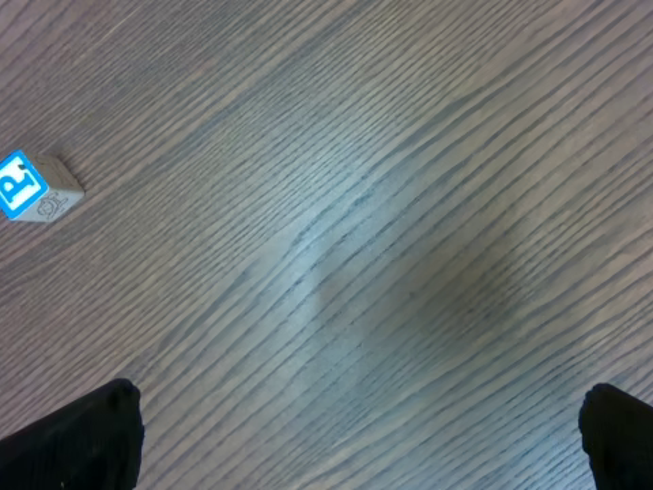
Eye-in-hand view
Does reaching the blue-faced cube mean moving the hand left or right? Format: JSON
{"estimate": "left"}
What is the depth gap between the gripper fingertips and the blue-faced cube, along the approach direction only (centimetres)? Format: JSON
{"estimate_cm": 16.6}
